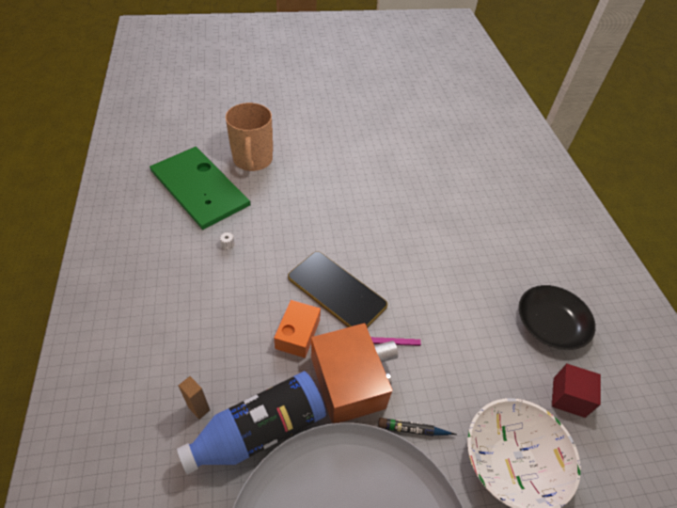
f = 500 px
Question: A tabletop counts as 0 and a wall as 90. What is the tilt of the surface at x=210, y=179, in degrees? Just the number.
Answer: 0

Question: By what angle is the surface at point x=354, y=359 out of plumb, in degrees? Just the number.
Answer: 90

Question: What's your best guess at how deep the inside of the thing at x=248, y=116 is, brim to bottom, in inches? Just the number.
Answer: 3.5

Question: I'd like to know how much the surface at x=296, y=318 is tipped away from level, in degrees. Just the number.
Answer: 0

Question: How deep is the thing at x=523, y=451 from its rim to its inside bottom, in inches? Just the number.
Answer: 1.4

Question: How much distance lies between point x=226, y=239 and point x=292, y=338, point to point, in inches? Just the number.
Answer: 8.3

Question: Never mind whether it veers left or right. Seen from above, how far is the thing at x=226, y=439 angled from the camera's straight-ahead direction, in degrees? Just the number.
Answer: 57

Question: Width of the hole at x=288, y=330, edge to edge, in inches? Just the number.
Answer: 0.7

